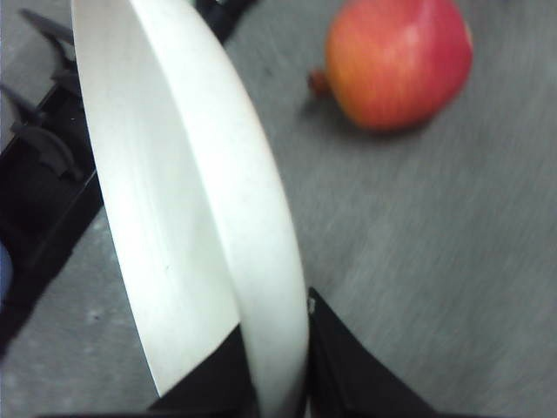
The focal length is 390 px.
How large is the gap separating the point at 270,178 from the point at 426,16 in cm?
16.5

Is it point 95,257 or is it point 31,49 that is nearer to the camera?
point 95,257

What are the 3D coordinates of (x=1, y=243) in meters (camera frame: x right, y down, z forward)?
(-0.206, 0.025, 0.283)

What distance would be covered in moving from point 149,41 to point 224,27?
27.5cm

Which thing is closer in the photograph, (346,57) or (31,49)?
(346,57)

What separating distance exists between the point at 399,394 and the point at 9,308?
1.000 ft

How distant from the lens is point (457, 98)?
0.25m

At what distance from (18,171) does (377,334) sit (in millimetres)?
316

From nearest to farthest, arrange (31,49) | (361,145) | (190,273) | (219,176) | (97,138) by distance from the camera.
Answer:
(219,176), (190,273), (97,138), (361,145), (31,49)

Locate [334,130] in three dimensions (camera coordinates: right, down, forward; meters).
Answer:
(0.030, -0.053, 0.268)

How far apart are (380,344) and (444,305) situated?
0.130 feet

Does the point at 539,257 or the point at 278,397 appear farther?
the point at 539,257

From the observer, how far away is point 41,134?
316mm

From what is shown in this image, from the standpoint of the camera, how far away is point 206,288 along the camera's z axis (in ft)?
0.59

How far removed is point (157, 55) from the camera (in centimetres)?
7.0

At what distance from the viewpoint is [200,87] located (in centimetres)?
7.0

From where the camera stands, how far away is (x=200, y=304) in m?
0.19

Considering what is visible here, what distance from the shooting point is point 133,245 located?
0.769 ft

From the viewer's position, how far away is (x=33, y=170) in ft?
1.07

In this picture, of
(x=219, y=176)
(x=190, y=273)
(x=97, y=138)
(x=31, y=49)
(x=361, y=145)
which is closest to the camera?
(x=219, y=176)

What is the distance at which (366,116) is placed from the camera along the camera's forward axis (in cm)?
21.8

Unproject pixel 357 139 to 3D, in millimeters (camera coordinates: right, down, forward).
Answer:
(44, -45, 260)

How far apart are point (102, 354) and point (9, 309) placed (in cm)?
8.0
